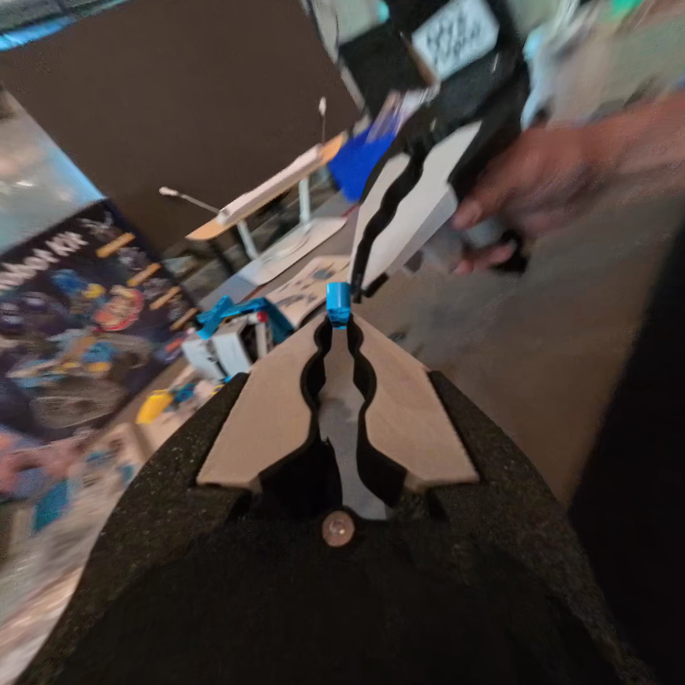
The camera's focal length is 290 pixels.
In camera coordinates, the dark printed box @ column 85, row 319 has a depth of 365 mm.
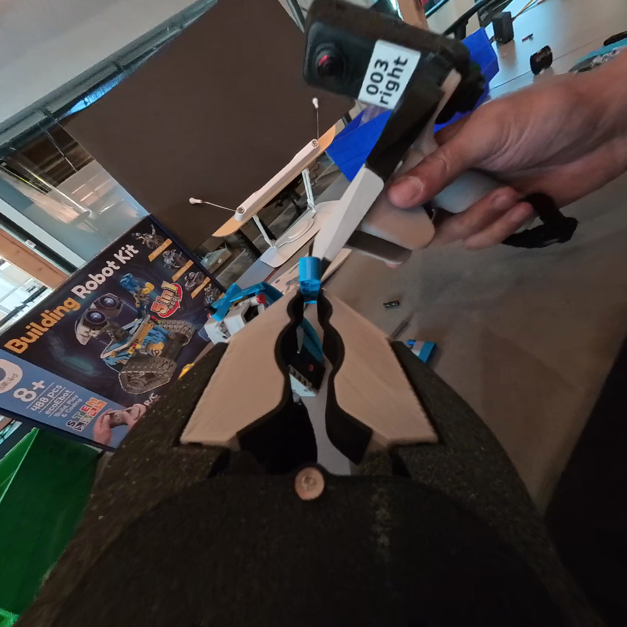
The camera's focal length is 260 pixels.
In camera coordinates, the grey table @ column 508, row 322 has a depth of 193 mm.
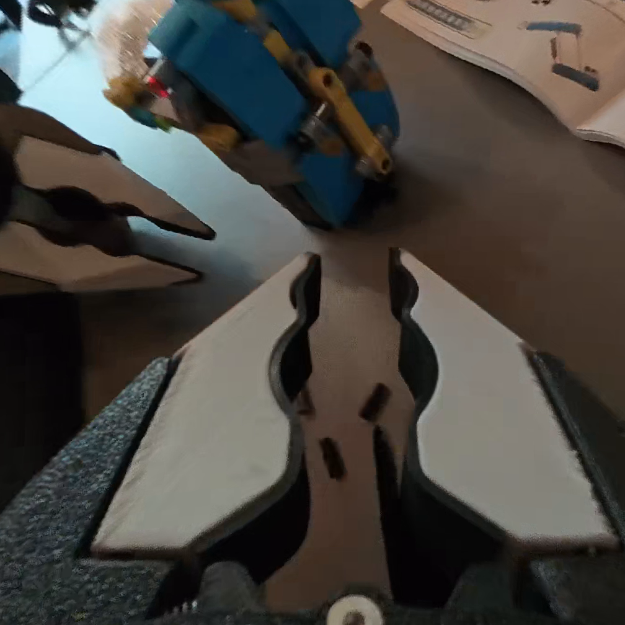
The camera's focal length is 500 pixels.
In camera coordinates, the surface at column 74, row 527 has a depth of 69 mm.
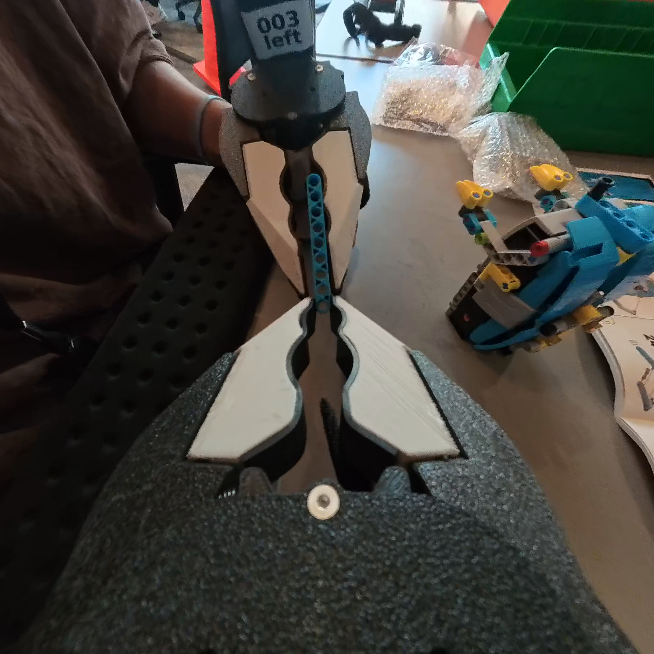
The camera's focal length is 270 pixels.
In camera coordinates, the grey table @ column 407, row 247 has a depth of 289 mm.
